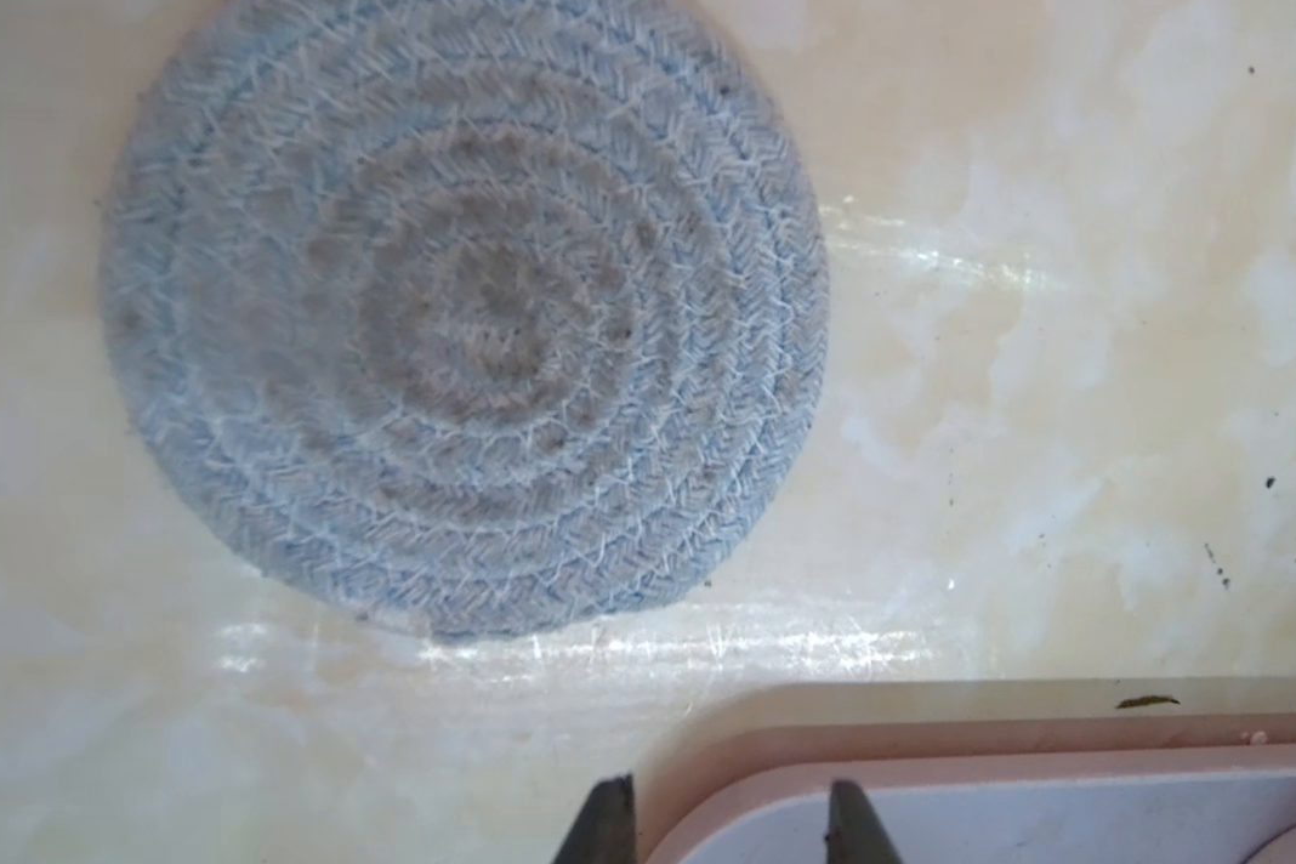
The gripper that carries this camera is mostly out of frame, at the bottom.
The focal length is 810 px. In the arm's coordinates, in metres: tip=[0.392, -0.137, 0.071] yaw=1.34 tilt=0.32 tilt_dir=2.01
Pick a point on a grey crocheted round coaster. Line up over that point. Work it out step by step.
Grey crocheted round coaster: pixel (466, 265)
Going straight down, the gripper lands at: (638, 562)
Error right in the picture ≈ -0.026 m
Error up in the picture ≈ 0.053 m
Picture right, in the arm's axes = (cos(yaw), sin(yaw)) = (cos(1.34), sin(1.34)) = (0.229, 0.973)
Picture up, in the arm's axes = (-sin(yaw), cos(yaw)) = (-0.973, 0.229)
Move = error right * picture right + error up * picture up = -0.026 * (0.229, 0.973) + 0.053 * (-0.973, 0.229) = (-0.058, -0.013) m
Target = tip + move = (0.392, -0.137) + (-0.058, -0.013) = (0.334, -0.150) m
Distance to move = sqrt((-0.058)^2 + (-0.013)^2) = 0.059 m
Lined up to begin with (within 0.02 m)? 0.059 >= 0.02, so no
